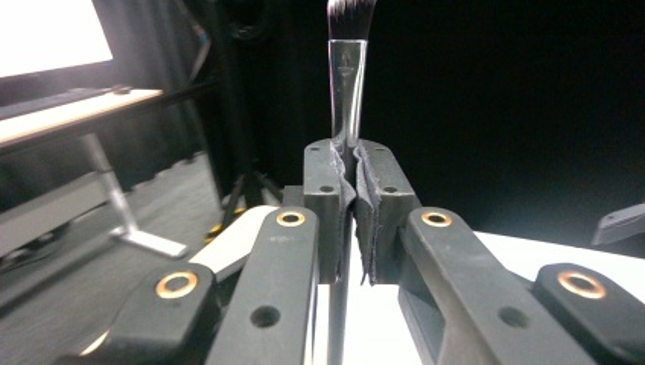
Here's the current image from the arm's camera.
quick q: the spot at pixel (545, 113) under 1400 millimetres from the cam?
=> yes
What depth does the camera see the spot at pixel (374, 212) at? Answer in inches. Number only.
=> 3.3
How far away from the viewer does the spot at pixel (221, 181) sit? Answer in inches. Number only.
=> 59.1
